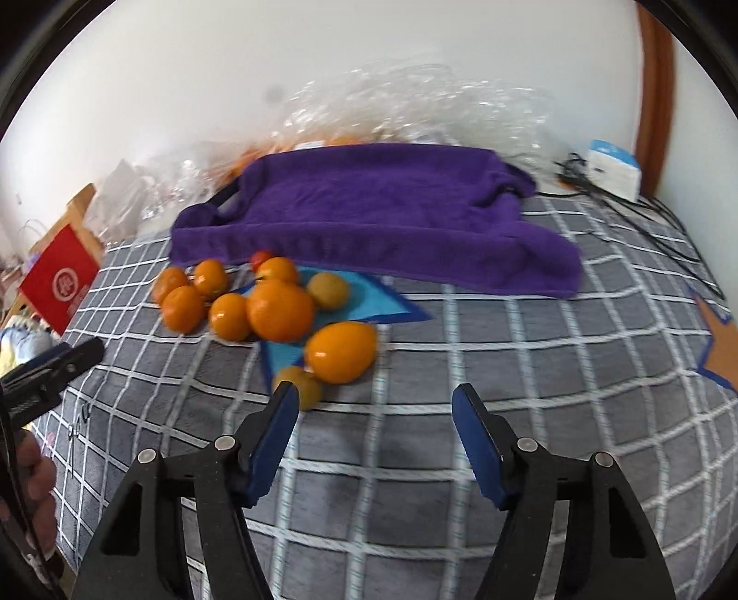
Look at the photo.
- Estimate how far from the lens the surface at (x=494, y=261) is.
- 17 centimeters
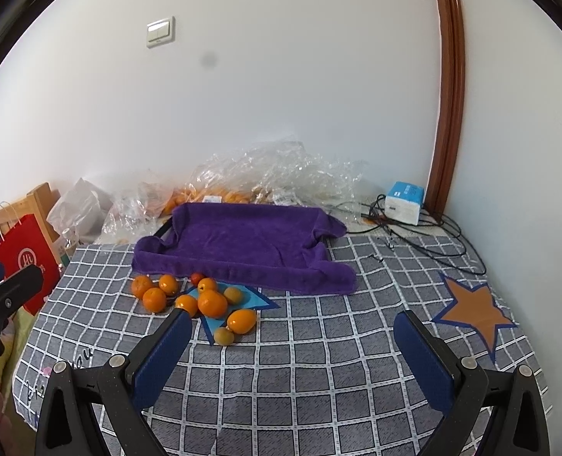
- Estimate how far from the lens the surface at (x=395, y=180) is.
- 63 centimeters
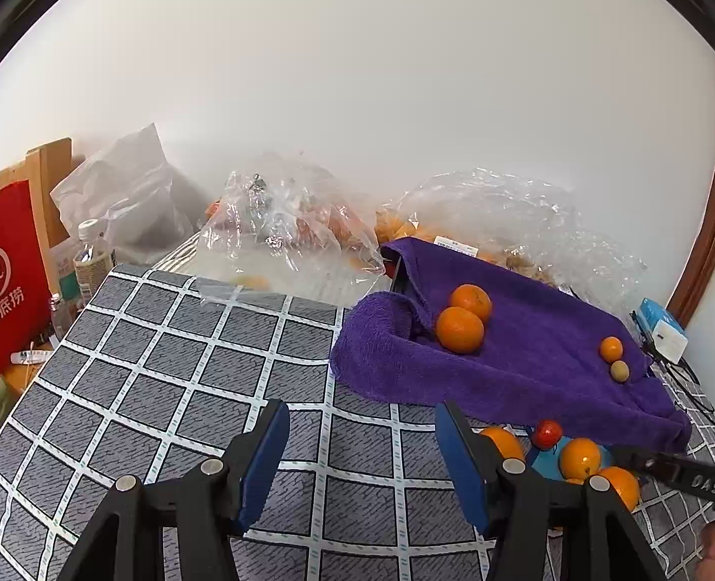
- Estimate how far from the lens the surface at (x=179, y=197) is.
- 49 centimeters
